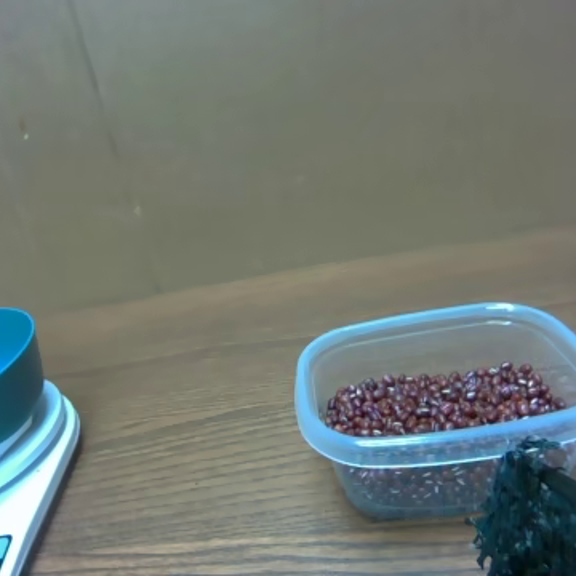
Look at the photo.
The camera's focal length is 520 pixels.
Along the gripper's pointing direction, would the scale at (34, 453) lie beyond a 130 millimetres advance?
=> Yes.
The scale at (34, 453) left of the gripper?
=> Yes.
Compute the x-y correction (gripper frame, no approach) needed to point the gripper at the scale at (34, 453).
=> Left: 147 millimetres, down: 187 millimetres.
